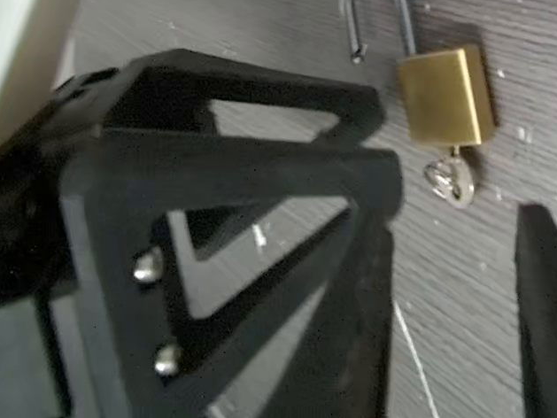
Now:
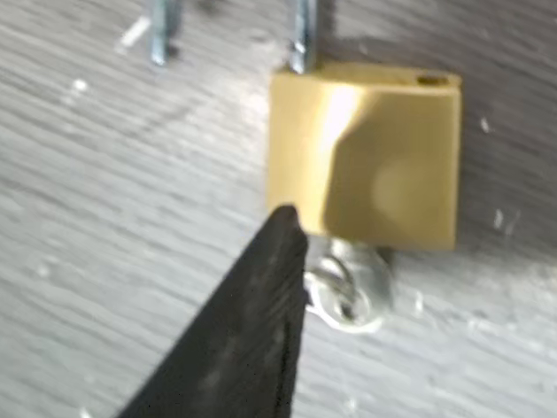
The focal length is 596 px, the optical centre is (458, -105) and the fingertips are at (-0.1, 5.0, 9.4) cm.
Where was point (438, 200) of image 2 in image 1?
[468, 114]
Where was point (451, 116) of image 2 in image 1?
[460, 64]
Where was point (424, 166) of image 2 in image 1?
[457, 95]
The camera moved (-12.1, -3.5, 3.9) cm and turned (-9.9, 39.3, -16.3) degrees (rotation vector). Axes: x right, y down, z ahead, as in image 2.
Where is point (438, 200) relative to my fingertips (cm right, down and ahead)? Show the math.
Match in image 1: (468, 114)
Lens distortion: small
Without the rotation = (468, 114) rotated by (9.9, -39.3, 16.3) degrees = (-67, -29)
Disparity in x = -67 − 438 = -505 px
Pixels from centre = -67 − 458 = -525 px
Depth = (focal length × move right − pixels from centre × move ahead) ÷ disparity = (596 × (-12.1) − (-525) × 3.9) ÷ (-505) = (-7211.6 − (-2047.5)) ÷ (-505) = -5164.1 ÷ (-505) = 10.2 cm
Right of the camera ≈ -0.3 cm
Down from the camera ≈ 4.9 cm
From the fingertips = (right, down, depth) − fingertips = (-0.3, 4.9, 10.2) − (-0.1, 5.0, 9.4) = (-0.2, -0.1, 0.8) cm
Is that point where the fingertips would close? maybe
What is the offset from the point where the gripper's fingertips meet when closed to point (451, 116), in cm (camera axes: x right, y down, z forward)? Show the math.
Match in image 1: (460, 64)
Lens distortion: small
Without the rotation = (460, 64) rotated by (9.9, -39.3, 16.3) degrees = (-64, -90)
Disparity in x = -64 − 451 = -515 px
Pixels from centre = -64 − 458 = -522 px
Depth = (focal length × move right − pixels from centre × move ahead) ÷ disparity = (596 × (-12.1) − (-522) × 3.9) ÷ (-515) = (-7211.6 − (-2035.8)) ÷ (-515) = -5175.8 ÷ (-515) = 10.1 cm
Right of the camera ≈ -0.1 cm
Down from the camera ≈ 3.5 cm
From the fingertips = (right, down, depth) − fingertips = (-0.1, 3.5, 10.1) − (-0.1, 5.0, 9.4) = (0.0, -1.5, 0.7) cm
Is that point where the fingertips would close? maybe
